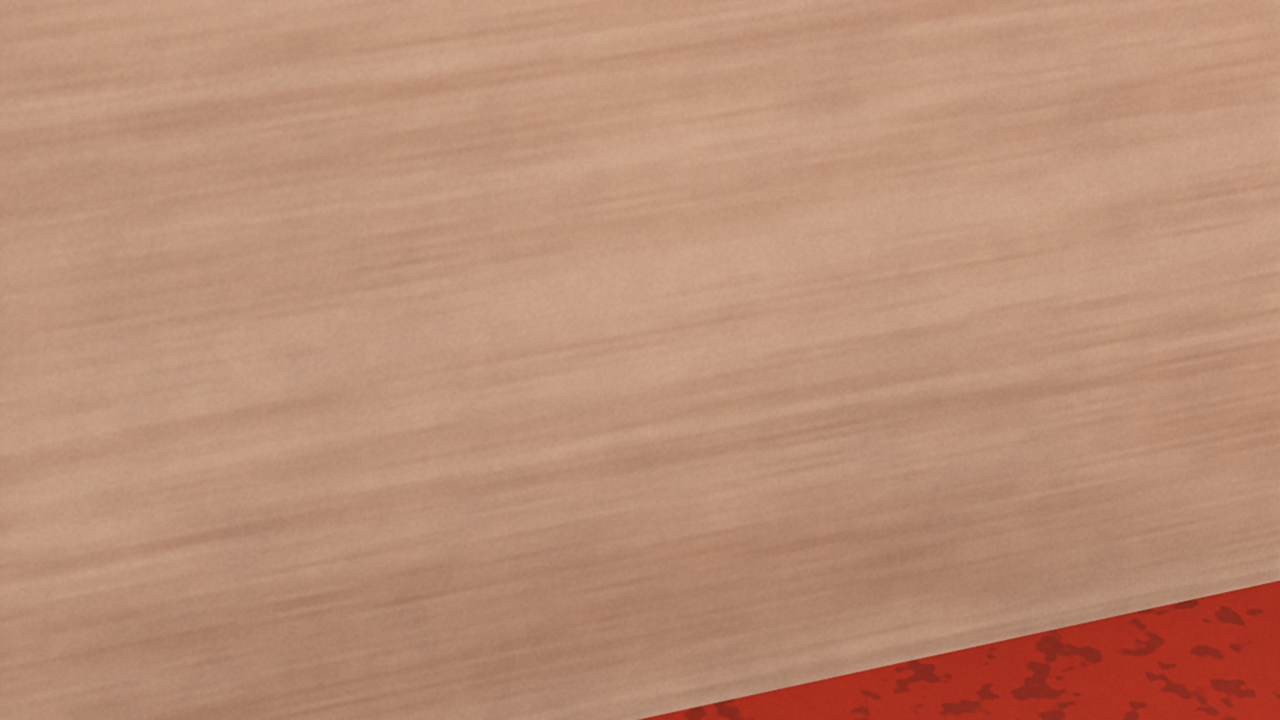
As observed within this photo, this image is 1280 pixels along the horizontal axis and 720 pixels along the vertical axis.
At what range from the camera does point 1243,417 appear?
0.652m

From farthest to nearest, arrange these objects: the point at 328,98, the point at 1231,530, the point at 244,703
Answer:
the point at 1231,530
the point at 244,703
the point at 328,98

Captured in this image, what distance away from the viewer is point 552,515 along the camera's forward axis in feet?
1.978

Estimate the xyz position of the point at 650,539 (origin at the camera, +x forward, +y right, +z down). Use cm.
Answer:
(61.3, 0.2, 3.0)

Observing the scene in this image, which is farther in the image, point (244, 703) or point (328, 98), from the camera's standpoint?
point (244, 703)

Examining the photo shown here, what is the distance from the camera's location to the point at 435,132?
1.830 feet

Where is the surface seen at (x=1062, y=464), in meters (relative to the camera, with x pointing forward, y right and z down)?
(0.641, 0.075, 0.018)

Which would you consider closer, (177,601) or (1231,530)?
(177,601)

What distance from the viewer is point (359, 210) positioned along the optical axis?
0.559 metres

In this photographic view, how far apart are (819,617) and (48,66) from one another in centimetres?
18.3

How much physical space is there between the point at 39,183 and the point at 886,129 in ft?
0.460

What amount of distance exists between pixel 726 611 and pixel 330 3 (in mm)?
144

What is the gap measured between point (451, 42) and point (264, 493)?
0.081m

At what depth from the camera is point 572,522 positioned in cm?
60.5

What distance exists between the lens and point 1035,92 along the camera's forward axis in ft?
1.963

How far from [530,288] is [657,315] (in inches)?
0.95

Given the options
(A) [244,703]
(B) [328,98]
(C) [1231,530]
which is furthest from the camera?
(C) [1231,530]

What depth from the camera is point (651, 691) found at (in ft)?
2.067

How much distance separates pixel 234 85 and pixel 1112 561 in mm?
202

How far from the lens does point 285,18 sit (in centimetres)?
53.8

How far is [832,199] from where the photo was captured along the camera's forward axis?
0.593 meters

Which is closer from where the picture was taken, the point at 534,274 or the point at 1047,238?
the point at 534,274

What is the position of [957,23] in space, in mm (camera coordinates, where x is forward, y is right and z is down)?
(586, 51, -54)
